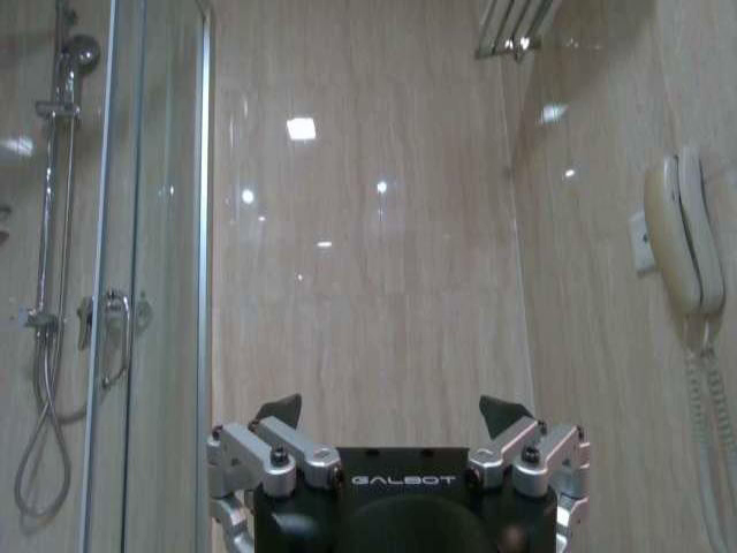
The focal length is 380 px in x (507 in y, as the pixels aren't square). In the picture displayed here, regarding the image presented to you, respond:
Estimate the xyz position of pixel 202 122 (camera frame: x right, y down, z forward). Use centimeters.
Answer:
(-56.9, -39.6, 124.5)

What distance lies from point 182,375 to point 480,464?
47.48 inches

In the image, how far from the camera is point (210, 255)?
1.214 meters

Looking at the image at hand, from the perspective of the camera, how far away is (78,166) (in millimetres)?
1236

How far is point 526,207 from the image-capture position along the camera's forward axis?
3.931 feet

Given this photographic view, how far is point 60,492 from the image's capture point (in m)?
1.080

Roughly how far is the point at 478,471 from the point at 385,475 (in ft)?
0.108

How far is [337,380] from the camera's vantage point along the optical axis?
119.2cm

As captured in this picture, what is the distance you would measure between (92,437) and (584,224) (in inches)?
43.97

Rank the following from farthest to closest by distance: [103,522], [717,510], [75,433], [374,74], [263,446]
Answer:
[374,74] > [75,433] > [103,522] > [717,510] > [263,446]

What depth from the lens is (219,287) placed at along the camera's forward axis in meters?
1.216

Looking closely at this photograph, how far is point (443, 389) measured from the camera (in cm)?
119.7

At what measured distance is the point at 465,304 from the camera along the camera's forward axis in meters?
1.235

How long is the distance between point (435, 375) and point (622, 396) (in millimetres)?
532

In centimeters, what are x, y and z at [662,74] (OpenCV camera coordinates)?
(51.0, -27.2, 65.5)

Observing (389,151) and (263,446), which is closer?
(263,446)

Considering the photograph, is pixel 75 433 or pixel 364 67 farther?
pixel 364 67
